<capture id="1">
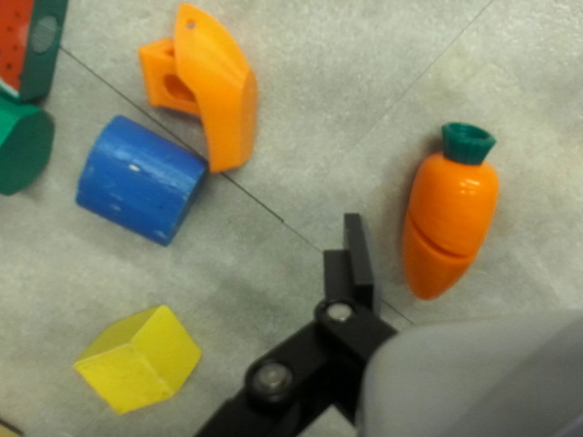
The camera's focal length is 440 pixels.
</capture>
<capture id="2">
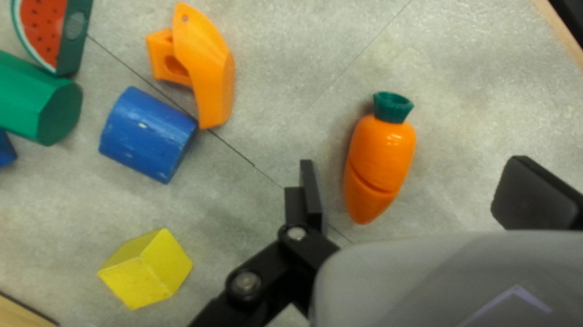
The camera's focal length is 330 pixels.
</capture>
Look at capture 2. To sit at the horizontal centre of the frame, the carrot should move left.
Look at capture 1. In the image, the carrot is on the right.
